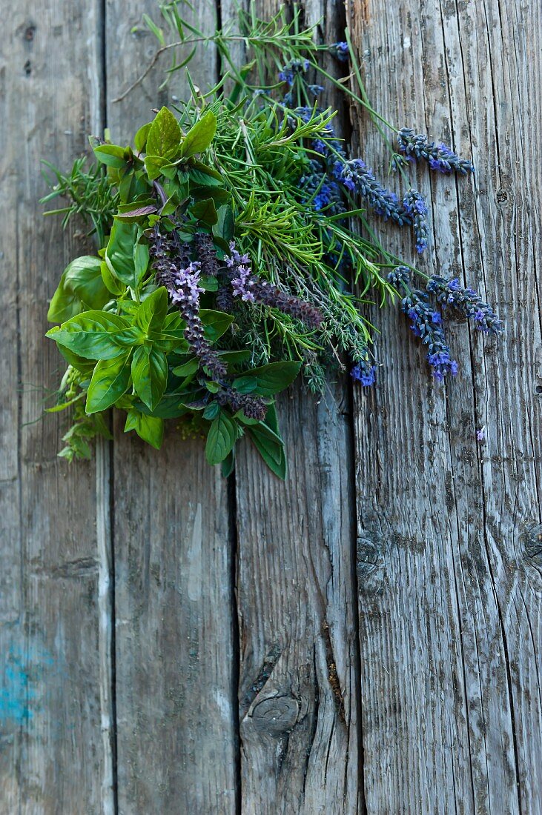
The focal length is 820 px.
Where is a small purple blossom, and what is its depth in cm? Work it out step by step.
Position in the image: (429, 333)
Endpoints: (410, 291), (452, 376)
Size in the image = √((452 - 410)² + (376 - 291)²) = 95 px
Real size ≈ 5.8 cm
Depth = focal length · real size / size in the image = 820 · 5.8 / 95 = 50.1 cm
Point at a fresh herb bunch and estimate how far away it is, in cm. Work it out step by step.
Position in the image: (236, 254)
Endpoints: (87, 456), (357, 68)
Size in the image = √((357 - 87)² + (456 - 68)²) = 473 px
Real size ≈ 27.9 cm
Depth = focal length · real size / size in the image = 820 · 27.9 / 473 = 48.4 cm
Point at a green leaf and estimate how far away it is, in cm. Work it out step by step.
Position in the image: (91, 335)
Endpoints: (46, 335), (127, 327)
Size in the image = √((127 - 46)² + (335 - 327)²) = 81 px
Real size ≈ 4.3 cm
Depth = focal length · real size / size in the image = 820 · 4.3 / 81 = 43.5 cm
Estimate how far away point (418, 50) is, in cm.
52.5
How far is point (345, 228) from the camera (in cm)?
52.2
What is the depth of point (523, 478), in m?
0.512
